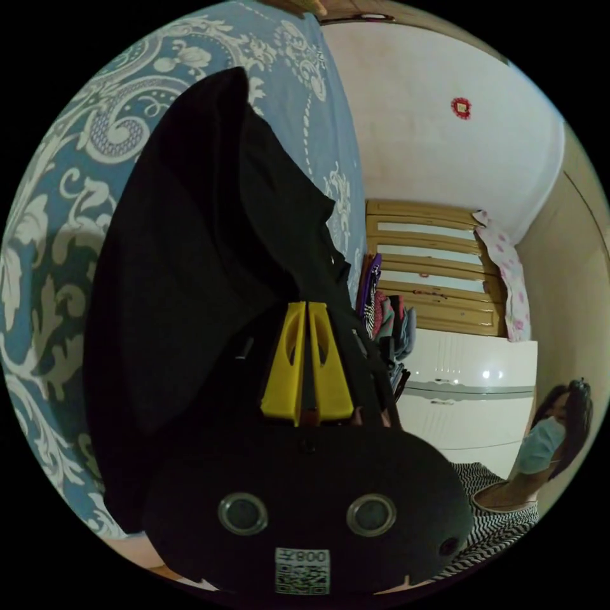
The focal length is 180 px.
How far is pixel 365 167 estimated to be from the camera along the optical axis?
1.730 meters

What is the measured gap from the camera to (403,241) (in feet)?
6.317

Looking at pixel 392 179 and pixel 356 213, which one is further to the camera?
pixel 392 179

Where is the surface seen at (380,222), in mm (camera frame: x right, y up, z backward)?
(972, 1171, -2087)

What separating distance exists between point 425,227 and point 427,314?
3.883 feet

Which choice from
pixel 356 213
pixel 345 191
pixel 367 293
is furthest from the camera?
pixel 367 293

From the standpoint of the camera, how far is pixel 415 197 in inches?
76.13

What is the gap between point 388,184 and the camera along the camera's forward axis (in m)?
1.897

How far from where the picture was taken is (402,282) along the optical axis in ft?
5.878

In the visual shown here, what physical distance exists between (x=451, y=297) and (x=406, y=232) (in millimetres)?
970

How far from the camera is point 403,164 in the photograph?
152.0 centimetres

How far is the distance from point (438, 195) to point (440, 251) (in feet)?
2.892

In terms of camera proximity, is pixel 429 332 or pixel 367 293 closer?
pixel 367 293

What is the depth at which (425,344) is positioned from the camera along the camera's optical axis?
1.468 metres

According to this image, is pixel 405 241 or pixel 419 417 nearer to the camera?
pixel 419 417

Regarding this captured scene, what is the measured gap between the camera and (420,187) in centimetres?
173.6

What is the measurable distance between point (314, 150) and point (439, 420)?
204.8 centimetres

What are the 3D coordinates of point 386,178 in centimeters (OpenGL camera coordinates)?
(102.9, 171.8, -181.6)

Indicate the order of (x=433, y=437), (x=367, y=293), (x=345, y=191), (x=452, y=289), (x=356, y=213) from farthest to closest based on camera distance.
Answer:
(x=452, y=289), (x=433, y=437), (x=367, y=293), (x=356, y=213), (x=345, y=191)

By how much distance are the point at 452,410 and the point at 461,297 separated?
46.15 inches

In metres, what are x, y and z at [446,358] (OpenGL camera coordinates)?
(1.321, -0.445, -1.358)

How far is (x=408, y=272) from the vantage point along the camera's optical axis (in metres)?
1.811

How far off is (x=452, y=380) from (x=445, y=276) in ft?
3.686
